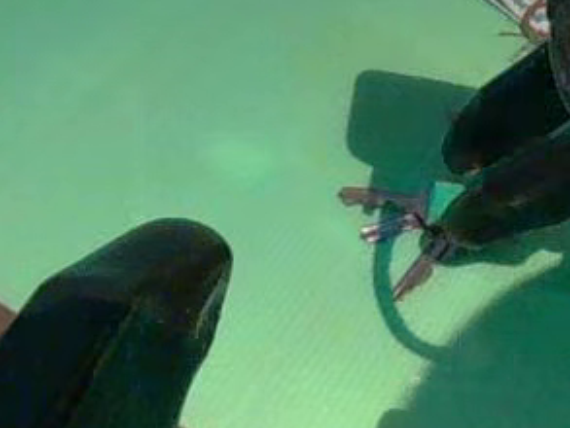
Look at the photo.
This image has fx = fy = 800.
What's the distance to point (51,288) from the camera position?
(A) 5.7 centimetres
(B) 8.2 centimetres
(B) 8.2 centimetres
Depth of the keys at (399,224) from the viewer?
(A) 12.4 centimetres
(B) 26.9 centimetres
(B) 26.9 centimetres
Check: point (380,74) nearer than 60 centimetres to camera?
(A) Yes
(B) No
(A) Yes
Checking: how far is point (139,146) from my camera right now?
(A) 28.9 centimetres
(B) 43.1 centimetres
(A) 28.9 centimetres
